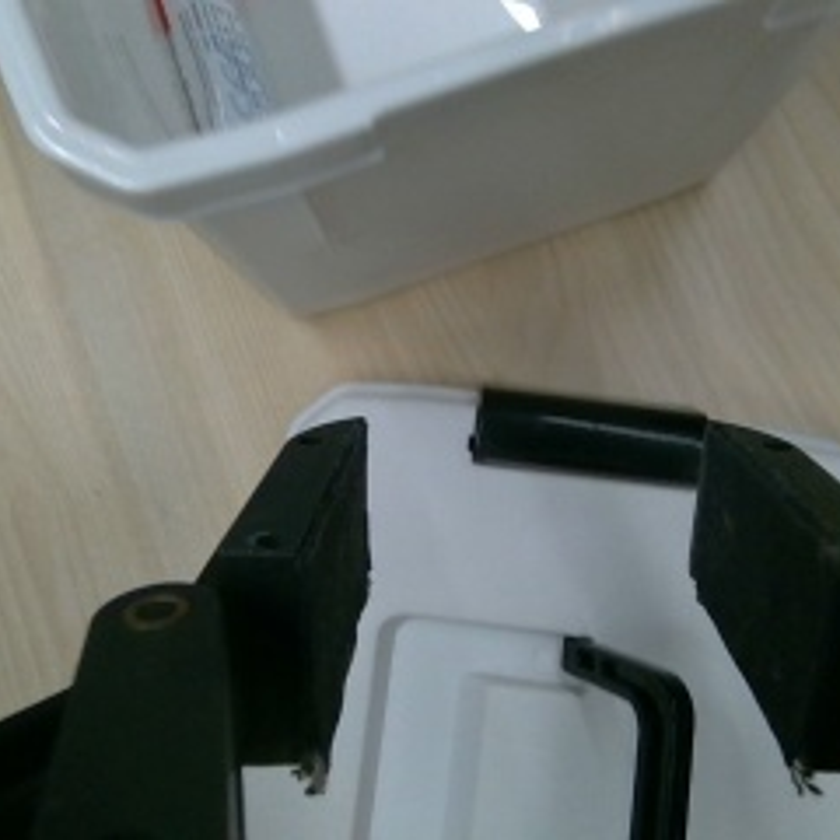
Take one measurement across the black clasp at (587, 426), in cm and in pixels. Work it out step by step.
Actual size ~ 2.2 cm
Endpoints: (582, 475), (591, 399)
Apparent size = sqrt((591 - 582)**2 + (475 - 399)**2) = 77 px
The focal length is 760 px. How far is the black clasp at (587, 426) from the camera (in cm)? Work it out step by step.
Distance = focal length * actual size / apparent size = 760 * 2.2 / 77 = 21.7 cm
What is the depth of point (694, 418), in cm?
22.3
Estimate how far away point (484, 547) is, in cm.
23.0
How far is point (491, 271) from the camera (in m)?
0.251
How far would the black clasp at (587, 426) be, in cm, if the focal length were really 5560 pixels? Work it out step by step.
Distance = focal length * actual size / apparent size = 5560 * 2.2 / 77 = 158.9 cm
